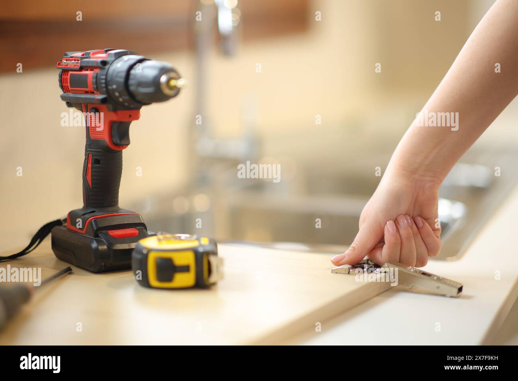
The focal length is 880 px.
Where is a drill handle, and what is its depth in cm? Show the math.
Position in the image: (104, 153)
Opposite edges: (98, 207), (107, 107)
Size in the image = sqrt((107 - 98)^2 + (207 - 107)^2) = 100 px
Real size ≈ 8.9 cm
Depth = focal length * real size / size in the image = 880 * 8.9 / 100 = 78.3 cm
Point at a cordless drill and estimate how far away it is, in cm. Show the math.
Position in the image: (103, 151)
Opposite edges: (92, 271), (118, 50)
Size in the image = sqrt((118 - 92)^2 + (271 - 50)^2) = 223 px
Real size ≈ 19.3 cm
Depth = focal length * real size / size in the image = 880 * 19.3 / 223 = 76.2 cm
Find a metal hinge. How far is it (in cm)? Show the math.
Position in the image: (404, 277)
Opposite edges: (334, 267), (461, 288)
Size in the image = sqrt((461 - 334)^2 + (288 - 267)^2) = 129 px
Real size ≈ 11.1 cm
Depth = focal length * real size / size in the image = 880 * 11.1 / 129 = 75.7 cm
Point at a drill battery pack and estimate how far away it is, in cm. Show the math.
Position in the image: (100, 241)
Opposite edges: (52, 250), (152, 232)
Size in the image = sqrt((152 - 52)^2 + (250 - 232)^2) = 102 px
Real size ≈ 8.9 cm
Depth = focal length * real size / size in the image = 880 * 8.9 / 102 = 76.8 cm
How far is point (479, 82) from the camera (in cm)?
74.2
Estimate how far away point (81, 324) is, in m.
0.665
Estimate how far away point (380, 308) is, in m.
0.721
